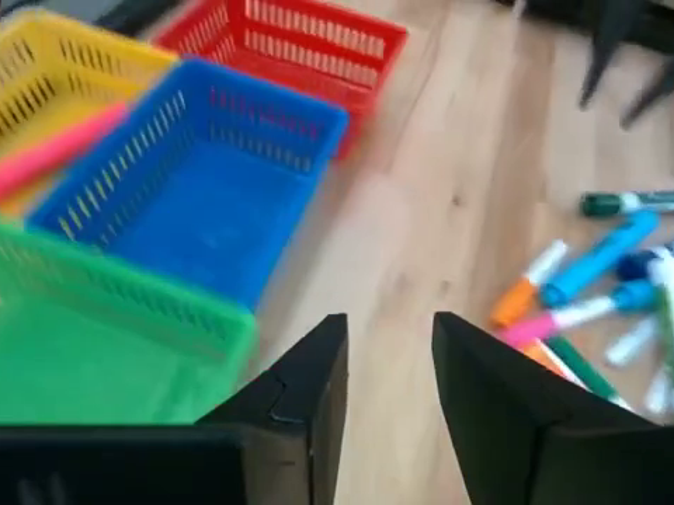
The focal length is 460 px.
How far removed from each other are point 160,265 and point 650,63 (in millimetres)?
527

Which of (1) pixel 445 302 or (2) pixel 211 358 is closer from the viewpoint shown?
(2) pixel 211 358

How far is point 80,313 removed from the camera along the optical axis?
0.781ft

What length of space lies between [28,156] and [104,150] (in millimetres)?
76

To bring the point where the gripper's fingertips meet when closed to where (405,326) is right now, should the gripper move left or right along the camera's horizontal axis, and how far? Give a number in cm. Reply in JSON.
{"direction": "right", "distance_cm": 2.6}

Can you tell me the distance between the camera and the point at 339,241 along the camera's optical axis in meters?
0.292

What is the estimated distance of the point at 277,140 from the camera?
306 millimetres

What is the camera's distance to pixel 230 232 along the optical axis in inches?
11.15

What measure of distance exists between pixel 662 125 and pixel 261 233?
386mm

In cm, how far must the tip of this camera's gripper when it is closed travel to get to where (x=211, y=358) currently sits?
14.6

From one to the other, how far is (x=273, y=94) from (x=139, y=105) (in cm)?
7.7

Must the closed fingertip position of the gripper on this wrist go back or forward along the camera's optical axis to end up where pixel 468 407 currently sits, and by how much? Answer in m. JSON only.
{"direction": "back", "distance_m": 0.027}

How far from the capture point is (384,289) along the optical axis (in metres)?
0.275

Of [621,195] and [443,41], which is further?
[443,41]

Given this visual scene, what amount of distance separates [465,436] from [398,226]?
22.7 centimetres

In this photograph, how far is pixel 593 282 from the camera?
296 mm

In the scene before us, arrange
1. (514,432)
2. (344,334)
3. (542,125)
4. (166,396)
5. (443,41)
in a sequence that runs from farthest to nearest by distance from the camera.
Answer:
(443,41), (542,125), (166,396), (344,334), (514,432)

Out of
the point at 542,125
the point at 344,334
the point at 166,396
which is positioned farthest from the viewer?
the point at 542,125

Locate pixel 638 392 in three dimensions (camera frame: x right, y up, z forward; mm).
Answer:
(174, -81, 254)

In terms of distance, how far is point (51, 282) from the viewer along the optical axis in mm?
221

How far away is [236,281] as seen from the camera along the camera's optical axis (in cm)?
26.4

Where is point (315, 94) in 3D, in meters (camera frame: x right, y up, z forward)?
(-0.017, 0.128, 0.370)

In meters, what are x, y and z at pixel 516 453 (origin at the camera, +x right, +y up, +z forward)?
(0.026, -0.029, 0.065)

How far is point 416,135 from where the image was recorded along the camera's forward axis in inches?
14.20

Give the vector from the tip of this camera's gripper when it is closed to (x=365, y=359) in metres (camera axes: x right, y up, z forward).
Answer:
(0.002, -0.039, 0.139)

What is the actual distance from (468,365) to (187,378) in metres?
0.180

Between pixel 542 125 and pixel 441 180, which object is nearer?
pixel 441 180
